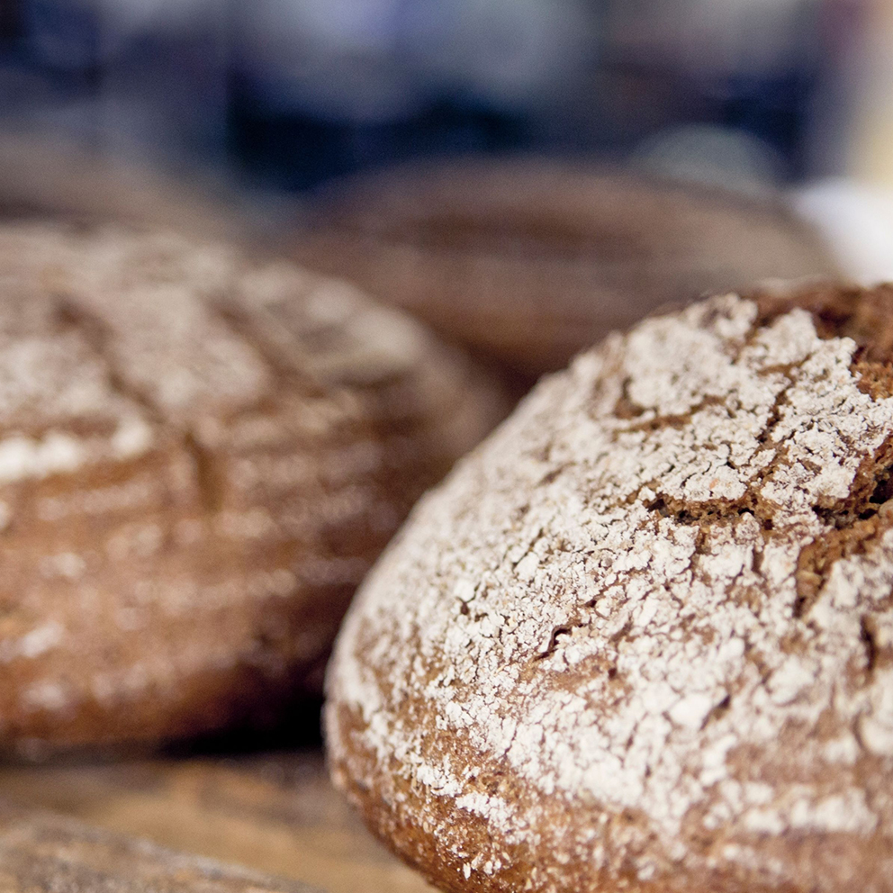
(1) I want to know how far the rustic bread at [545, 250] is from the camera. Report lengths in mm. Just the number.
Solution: 548
